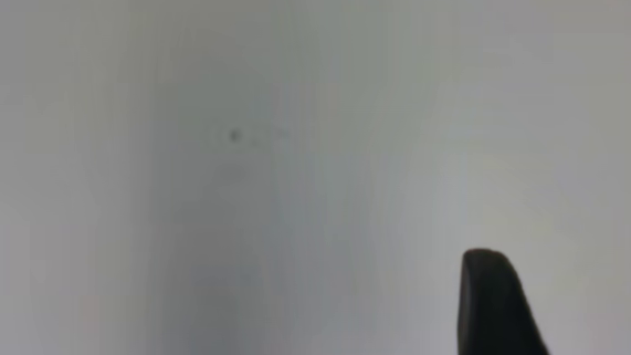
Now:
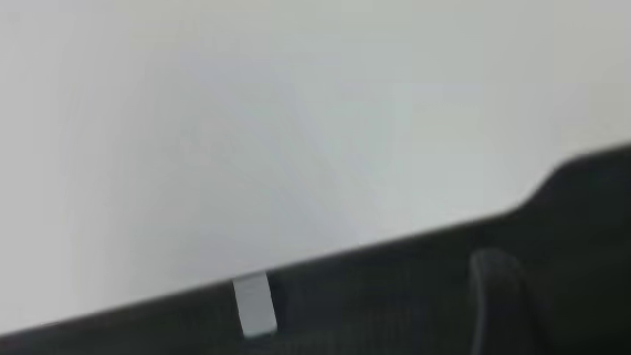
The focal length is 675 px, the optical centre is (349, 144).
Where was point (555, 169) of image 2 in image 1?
out of view
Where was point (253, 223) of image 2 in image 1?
out of view
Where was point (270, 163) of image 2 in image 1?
out of view
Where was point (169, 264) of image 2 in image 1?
out of view
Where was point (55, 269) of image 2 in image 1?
out of view
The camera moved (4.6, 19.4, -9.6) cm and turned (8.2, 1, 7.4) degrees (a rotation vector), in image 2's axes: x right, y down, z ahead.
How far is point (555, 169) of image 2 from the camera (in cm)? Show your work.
Match in image 1: out of view, so can't triangulate
Estimated depth ≈ 49.3 cm
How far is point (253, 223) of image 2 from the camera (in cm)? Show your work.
Match in image 1: out of view, so can't triangulate
Estimated depth ≈ 48.4 cm
